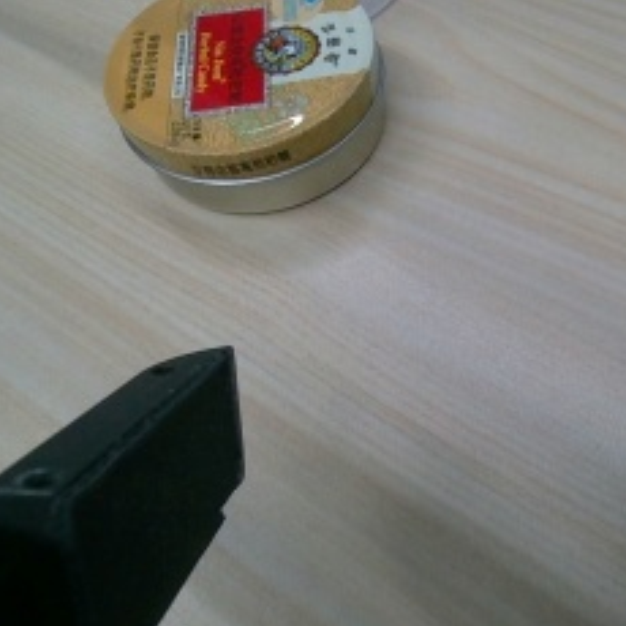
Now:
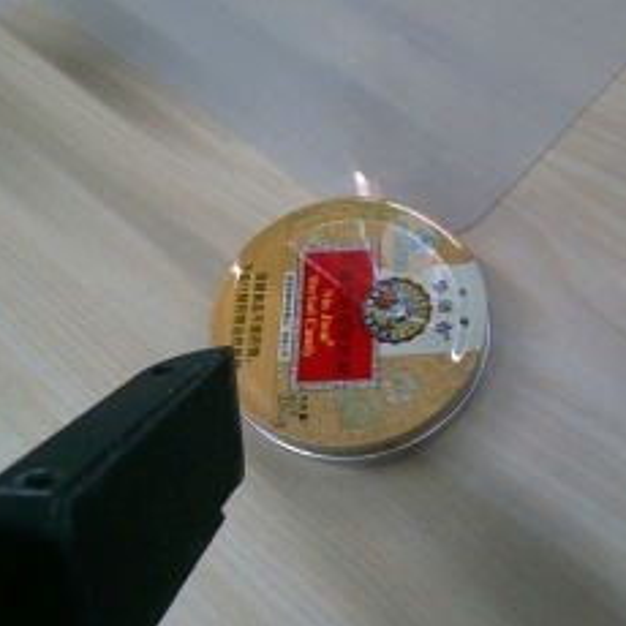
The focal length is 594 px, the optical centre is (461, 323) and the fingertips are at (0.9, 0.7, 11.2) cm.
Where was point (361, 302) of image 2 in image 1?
[252, 47]
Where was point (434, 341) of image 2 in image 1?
[323, 68]
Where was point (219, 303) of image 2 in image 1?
[111, 63]
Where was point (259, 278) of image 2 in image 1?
[152, 40]
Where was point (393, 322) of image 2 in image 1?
[283, 58]
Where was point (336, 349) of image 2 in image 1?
[228, 84]
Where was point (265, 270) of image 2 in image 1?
[158, 33]
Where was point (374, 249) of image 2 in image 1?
[264, 7]
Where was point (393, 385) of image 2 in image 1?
[284, 104]
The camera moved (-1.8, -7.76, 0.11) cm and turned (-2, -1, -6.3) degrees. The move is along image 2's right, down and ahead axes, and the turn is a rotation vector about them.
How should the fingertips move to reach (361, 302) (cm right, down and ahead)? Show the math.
In image 1: (252, 47)
Lens distortion: small
Corrected for the turn = (252, 47) rotated by (2, 1, 6.3) degrees = (293, 2)
Shift in y = 2 - 302 = -300 px
Pixels from centre = 2 - 323 = -321 px
Depth = (focal length * move down - pixels from centre * move ahead) / shift = (594 * (-7.76) - (-321) * 0.11) / (-300) = (-4609.44 - (-35.31)) / (-300) = -4574.13 / (-300) = 15.2 cm
Right of the camera = (x - centre x) * depth / focal length = (361 - 461) * 15.2 / 594 = -2.6 cm
Down from the camera = (y - centre y) * depth / focal length = (302 - 323) * 15.2 / 594 = -0.5 cm
From the fingertips = (right, down, depth) - fingertips = (-2.6, -0.5, 15.2) - (0.9, 0.7, 11.2) = (-3.5, -1.2, 4.0) cm
Between the fingers? no
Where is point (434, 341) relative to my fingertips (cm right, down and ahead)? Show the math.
In image 1: (323, 68)
Lens distortion: small
Corrected for the turn = (323, 68) rotated by (2, 1, 6.3) degrees = (362, 31)
Shift in y = 31 - 341 = -310 px
Pixels from centre = 31 - 323 = -292 px
Depth = (focal length * move down - pixels from centre * move ahead) / shift = (594 * (-7.76) - (-292) * 0.11) / (-310) = (-4609.44 - (-32.12)) / (-310) = -4577.32 / (-310) = 14.8 cm
Right of the camera = (x - centre x) * depth / focal length = (434 - 461) * 14.8 / 594 = -0.7 cm
Down from the camera = (y - centre y) * depth / focal length = (341 - 323) * 14.8 / 594 = 0.4 cm
From the fingertips = (right, down, depth) - fingertips = (-0.7, 0.4, 14.8) - (0.9, 0.7, 11.2) = (-1.6, -0.3, 3.6) cm
Between the fingers? no
